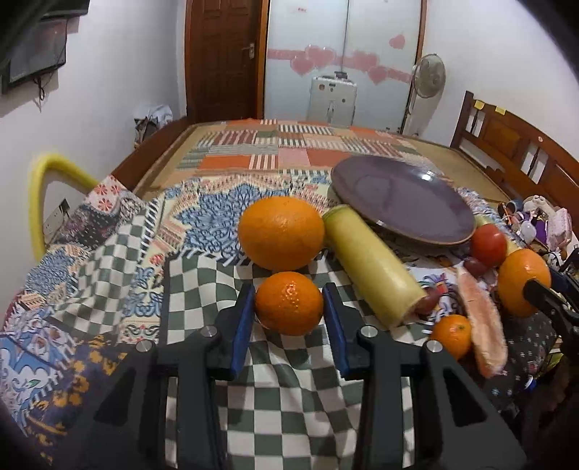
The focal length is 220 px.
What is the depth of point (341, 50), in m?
1.457
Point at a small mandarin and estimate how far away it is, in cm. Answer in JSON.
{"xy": [289, 303], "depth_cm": 10.0}
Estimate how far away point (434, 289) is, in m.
0.142
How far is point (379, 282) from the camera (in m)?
0.133
